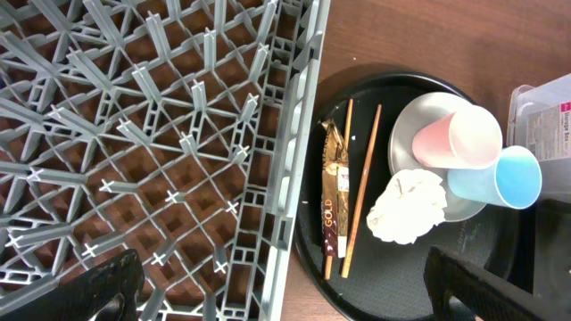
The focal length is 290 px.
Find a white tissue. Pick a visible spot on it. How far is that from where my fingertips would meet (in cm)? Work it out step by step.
Where the fingertips would meet: pixel (283, 263), depth ~ 9.5 cm
White tissue: pixel (407, 212), depth ~ 35.2 cm
Ahead = object depth - fingertip depth = 35.2 - 9.5 = 25.7 cm
Right of the fingertips ~ 14.8 cm
Down from the fingertips ~ 2.9 cm
Straight-line distance = sqrt(ahead**2 + right**2 + down**2) = sqrt(25.7**2 + 14.8**2 + 2.9**2) = 29.8 cm
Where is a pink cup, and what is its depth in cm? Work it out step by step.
Location: (457, 143)
Edge pixels: (457, 111), (457, 168)
Span in the image = 168 - 111 = 57 px
Real span ~ 6.8 cm
Distance = focal length * real span / span in the image = 290 * 6.8 / 57 = 34.6 cm
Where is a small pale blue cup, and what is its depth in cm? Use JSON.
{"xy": [502, 185], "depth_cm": 36.4}
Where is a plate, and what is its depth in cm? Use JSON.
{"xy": [434, 105], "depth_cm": 41.8}
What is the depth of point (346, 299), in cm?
36.9
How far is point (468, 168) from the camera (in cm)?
34.1
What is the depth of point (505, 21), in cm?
50.9
